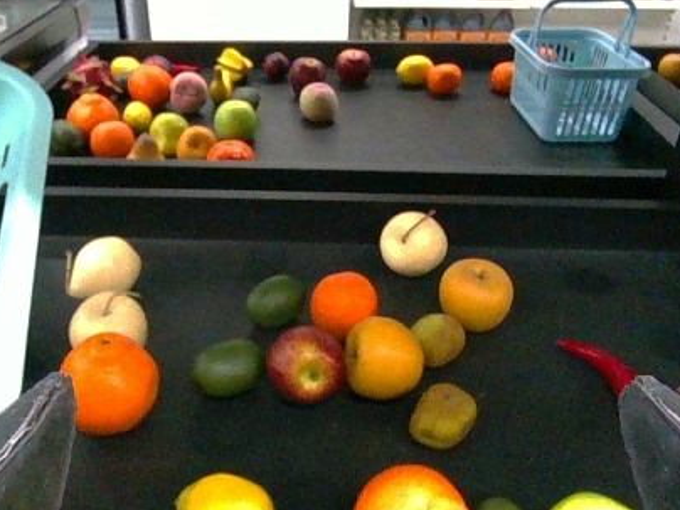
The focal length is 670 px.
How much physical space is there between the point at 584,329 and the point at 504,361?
13.0cm

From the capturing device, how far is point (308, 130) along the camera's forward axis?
1.424 m

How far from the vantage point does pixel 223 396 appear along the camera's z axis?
712mm

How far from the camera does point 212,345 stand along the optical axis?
0.790 meters

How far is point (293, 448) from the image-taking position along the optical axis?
65.7 cm

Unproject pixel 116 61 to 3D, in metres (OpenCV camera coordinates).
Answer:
(-0.569, -0.494, 1.665)

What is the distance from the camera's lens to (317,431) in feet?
2.218

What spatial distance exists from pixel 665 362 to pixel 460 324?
0.233 m

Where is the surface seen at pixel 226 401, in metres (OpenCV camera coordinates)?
(-0.122, 0.156, 0.710)

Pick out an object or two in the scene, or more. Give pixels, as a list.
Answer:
- shelf (589, 276)

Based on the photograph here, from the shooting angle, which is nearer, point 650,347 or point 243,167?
point 650,347

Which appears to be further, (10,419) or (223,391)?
(223,391)

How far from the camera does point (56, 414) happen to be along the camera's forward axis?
9.1cm

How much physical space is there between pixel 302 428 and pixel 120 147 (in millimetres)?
773

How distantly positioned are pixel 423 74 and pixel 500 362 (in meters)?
1.088

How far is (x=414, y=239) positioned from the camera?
2.966 feet

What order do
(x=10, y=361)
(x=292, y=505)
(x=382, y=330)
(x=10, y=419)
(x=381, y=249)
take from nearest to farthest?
(x=10, y=419)
(x=10, y=361)
(x=292, y=505)
(x=382, y=330)
(x=381, y=249)

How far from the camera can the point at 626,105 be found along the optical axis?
4.444 ft
